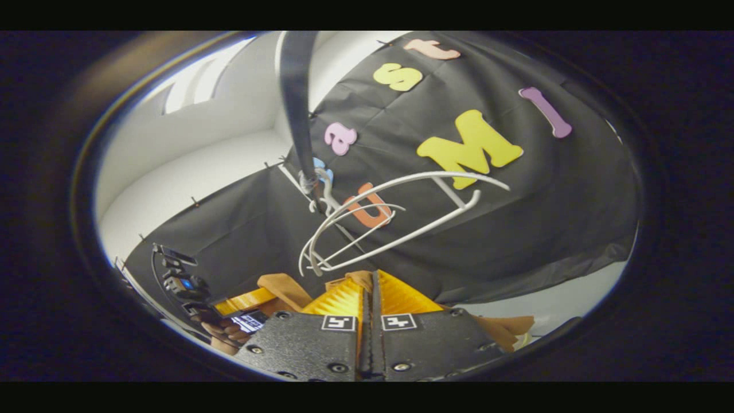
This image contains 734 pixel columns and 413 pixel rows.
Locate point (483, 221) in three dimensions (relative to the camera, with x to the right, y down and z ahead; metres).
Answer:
(0.529, 0.004, 0.654)

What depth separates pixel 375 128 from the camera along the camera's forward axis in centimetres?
63.6

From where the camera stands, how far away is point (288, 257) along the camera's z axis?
1.055 m

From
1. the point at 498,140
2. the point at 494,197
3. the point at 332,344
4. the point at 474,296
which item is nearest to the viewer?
the point at 332,344

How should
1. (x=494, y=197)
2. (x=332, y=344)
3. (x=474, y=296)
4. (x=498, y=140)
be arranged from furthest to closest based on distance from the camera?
(x=474, y=296) > (x=494, y=197) > (x=498, y=140) > (x=332, y=344)

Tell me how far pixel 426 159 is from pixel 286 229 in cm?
88.2

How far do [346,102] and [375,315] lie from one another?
0.853 meters

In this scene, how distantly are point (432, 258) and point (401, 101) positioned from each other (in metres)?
0.878

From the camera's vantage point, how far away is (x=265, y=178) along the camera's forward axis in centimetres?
92.1

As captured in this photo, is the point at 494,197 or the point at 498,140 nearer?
the point at 498,140

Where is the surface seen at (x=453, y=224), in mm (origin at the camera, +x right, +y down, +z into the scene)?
(404, 22, 739)

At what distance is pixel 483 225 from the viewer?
66.3cm

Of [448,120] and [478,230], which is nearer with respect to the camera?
[448,120]

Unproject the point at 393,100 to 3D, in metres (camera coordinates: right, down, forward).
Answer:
(0.102, -0.539, 0.510)

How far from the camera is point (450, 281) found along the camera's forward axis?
89.1 centimetres

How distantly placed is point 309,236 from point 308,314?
36.11 inches

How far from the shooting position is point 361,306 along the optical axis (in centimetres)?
9.4

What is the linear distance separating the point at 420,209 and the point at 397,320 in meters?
0.778

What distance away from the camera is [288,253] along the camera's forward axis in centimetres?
104.3

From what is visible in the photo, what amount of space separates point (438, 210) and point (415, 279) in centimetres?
46.6

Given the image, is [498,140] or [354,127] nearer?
[498,140]

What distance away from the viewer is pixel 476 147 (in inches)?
18.87

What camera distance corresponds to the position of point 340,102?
612 millimetres
